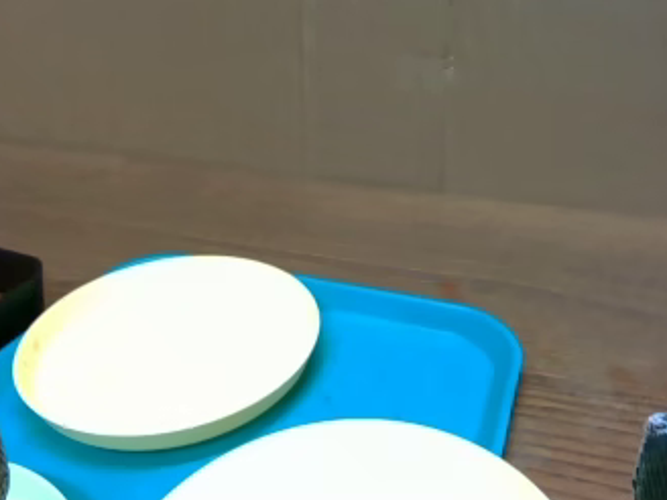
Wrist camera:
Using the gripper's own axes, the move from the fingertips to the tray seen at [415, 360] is 5.7 centimetres right, 17.6 centimetres down and 25.0 centimetres forward.
